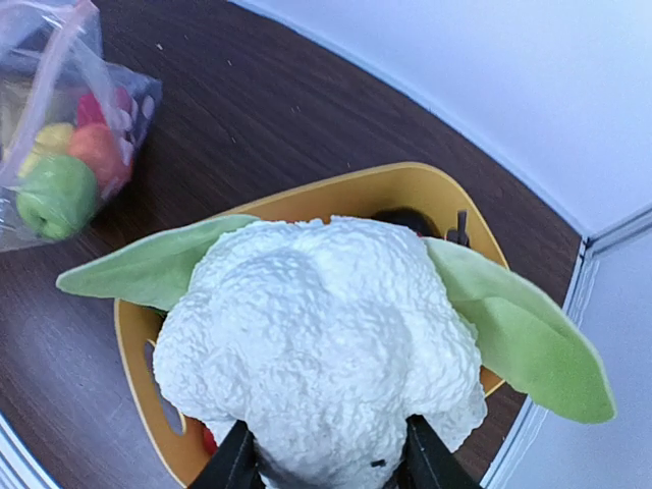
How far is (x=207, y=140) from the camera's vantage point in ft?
1.340

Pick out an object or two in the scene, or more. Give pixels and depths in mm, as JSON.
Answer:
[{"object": "cauliflower", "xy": [326, 346], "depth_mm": 72}]

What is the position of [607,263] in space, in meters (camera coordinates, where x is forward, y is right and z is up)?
(0.422, 0.435, -0.033)

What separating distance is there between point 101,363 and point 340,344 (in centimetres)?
35.1

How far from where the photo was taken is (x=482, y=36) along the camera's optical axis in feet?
1.225

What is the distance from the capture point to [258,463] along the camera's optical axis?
0.226ft

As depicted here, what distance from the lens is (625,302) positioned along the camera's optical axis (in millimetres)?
342

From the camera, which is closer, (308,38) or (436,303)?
(436,303)

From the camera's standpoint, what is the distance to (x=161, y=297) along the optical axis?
0.108 m

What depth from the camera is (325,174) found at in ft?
1.365

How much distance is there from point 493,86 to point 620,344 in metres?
0.386

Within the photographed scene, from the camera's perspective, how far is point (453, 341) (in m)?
0.077

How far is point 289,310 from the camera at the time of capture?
76 millimetres

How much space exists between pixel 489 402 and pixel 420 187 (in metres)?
0.263

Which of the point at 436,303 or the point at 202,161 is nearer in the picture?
the point at 436,303

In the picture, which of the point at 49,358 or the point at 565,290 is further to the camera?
the point at 565,290

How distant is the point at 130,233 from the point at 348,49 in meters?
0.440

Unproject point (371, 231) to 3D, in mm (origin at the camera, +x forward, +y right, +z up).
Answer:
(91, 11, 3)
